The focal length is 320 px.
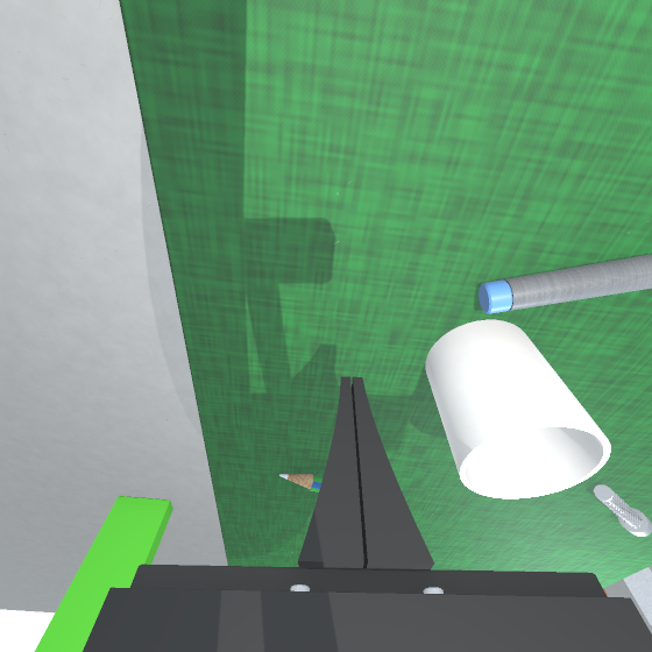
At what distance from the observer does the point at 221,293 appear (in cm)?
20.1

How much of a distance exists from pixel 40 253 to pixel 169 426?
78.0 centimetres

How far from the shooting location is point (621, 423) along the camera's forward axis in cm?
26.7

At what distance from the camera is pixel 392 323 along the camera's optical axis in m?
0.211

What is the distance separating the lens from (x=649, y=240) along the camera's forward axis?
0.569ft

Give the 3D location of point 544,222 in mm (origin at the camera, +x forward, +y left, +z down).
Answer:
(169, -117, -55)

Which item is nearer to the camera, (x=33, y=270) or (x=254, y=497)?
(x=254, y=497)

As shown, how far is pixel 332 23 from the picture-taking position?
12.5 cm

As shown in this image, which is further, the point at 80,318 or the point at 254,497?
the point at 80,318

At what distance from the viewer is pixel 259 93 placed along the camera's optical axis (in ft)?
0.456

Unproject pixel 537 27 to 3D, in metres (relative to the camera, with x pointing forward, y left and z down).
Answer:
(0.124, -0.083, -0.118)

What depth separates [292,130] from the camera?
147 millimetres

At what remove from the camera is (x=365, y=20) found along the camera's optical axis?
0.124 m

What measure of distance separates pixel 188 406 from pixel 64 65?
103.4cm

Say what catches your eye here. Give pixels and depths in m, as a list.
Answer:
- marker (567, 284): 0.172 m
- mug (505, 399): 0.159 m
- bolt (624, 511): 0.320 m

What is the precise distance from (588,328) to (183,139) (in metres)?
0.266

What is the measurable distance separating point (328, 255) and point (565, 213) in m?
0.127

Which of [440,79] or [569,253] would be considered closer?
[440,79]
